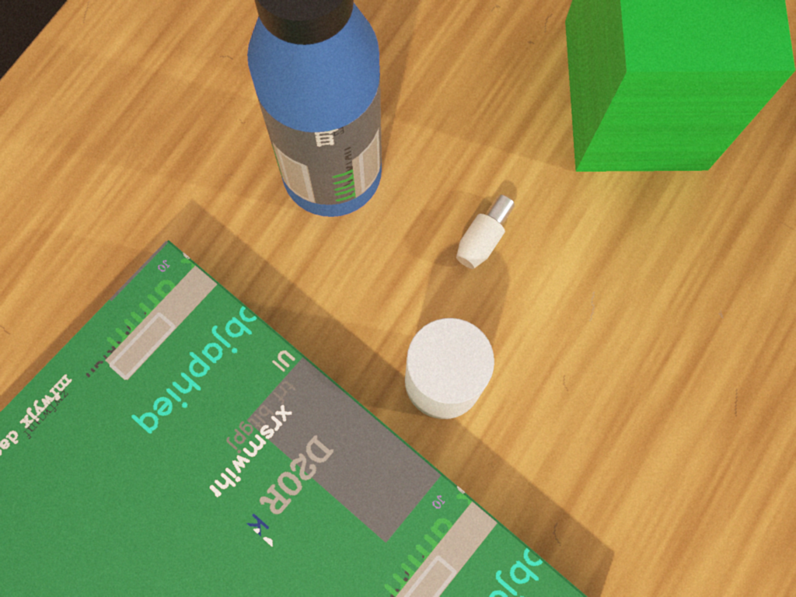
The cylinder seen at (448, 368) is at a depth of 0.33 m.
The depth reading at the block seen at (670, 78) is 0.32 m.
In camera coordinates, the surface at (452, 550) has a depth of 0.33 m.
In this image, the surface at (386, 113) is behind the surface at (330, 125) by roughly 0.10 m.
